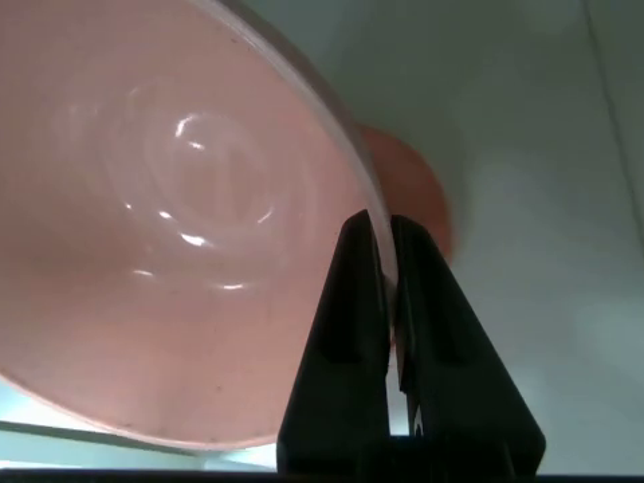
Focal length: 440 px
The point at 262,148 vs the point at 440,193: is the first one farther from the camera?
no
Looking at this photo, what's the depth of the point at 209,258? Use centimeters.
19.4 centimetres
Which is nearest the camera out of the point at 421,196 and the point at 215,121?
the point at 215,121
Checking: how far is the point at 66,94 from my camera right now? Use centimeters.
16.0 centimetres
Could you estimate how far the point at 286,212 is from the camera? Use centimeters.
16.7 centimetres
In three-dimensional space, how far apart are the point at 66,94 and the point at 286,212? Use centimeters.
8.7 centimetres
